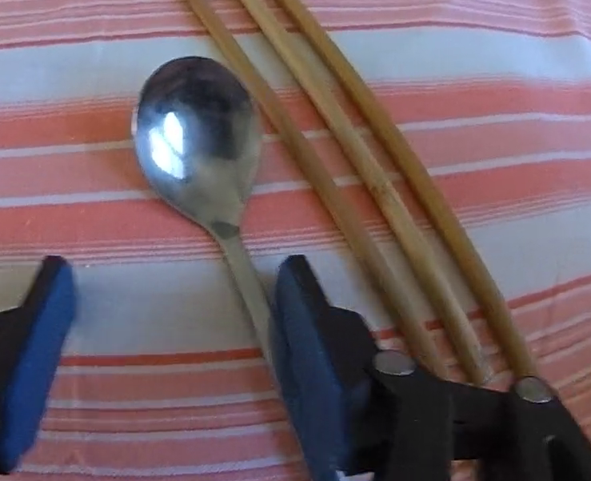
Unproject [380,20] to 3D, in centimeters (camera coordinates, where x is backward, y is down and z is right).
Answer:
(-17.6, -8.2, 3.6)

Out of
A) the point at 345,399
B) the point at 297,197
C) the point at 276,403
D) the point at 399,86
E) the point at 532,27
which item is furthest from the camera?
the point at 532,27

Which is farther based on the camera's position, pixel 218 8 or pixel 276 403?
pixel 218 8

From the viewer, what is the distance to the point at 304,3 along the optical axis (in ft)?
0.565

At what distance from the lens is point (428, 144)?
0.154m

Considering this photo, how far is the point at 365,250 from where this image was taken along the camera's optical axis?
0.442 feet

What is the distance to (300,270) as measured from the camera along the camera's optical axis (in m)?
0.114

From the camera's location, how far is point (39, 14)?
0.486ft

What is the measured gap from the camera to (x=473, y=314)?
0.134 metres

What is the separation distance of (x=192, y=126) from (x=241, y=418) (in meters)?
0.072

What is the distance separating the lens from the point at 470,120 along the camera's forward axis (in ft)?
0.532

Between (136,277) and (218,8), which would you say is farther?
(218,8)

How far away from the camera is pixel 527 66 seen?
181mm

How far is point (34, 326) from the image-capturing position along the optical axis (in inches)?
3.30

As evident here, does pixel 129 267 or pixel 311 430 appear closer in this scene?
pixel 311 430

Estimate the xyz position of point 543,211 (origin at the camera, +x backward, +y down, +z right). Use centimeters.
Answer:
(-15.3, -0.6, 8.5)

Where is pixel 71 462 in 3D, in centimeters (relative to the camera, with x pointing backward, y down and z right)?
(-10.0, 5.5, -4.8)

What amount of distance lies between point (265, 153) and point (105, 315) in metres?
0.065

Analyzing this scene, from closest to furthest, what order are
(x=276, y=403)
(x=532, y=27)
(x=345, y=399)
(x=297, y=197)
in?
(x=345, y=399) → (x=276, y=403) → (x=297, y=197) → (x=532, y=27)

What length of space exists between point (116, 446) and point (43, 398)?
1.09 inches

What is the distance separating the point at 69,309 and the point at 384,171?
0.316ft

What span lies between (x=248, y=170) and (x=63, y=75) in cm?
7.2

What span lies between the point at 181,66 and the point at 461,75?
0.350 ft
